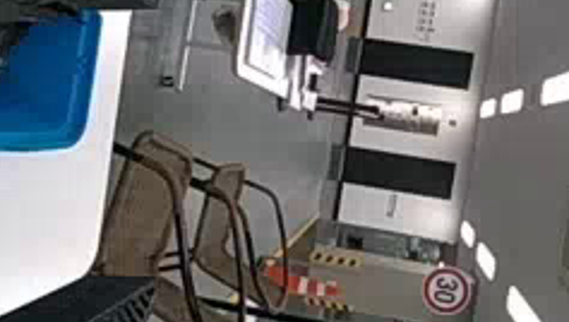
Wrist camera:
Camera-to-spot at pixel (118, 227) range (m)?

Approximately 1.45 m.

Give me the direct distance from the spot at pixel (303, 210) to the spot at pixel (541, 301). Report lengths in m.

Approximately 3.60 m.

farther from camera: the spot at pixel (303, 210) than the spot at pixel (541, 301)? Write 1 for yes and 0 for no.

1

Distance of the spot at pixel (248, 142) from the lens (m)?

Approximately 4.21 m.

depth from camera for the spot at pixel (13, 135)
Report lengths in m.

Approximately 0.40 m.

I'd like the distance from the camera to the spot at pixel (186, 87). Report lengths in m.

Approximately 2.82 m.

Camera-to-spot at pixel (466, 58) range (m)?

Approximately 8.53 m.

